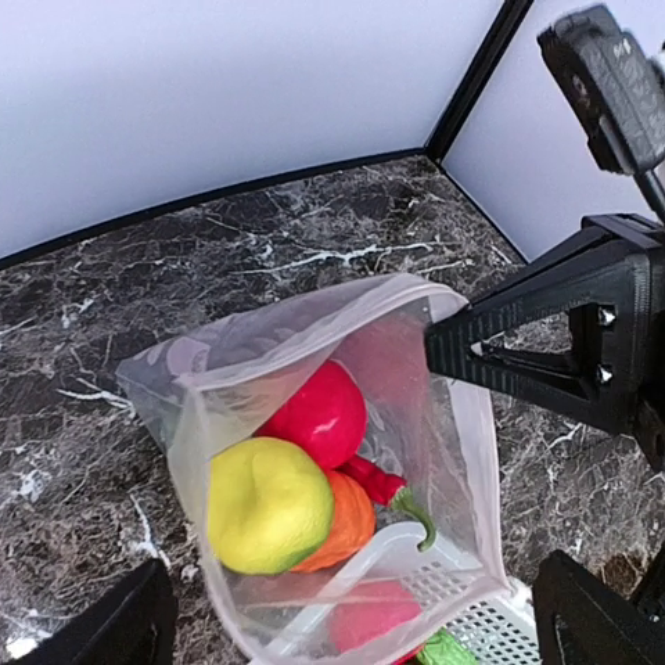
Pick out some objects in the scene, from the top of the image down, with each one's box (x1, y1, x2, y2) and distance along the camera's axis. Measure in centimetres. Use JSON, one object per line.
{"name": "red apple", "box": [256, 360, 367, 470], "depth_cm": 27.2}
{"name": "red chili pepper", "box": [338, 454, 436, 551], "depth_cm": 30.4}
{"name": "white plastic basket", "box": [267, 522, 540, 665], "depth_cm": 31.3}

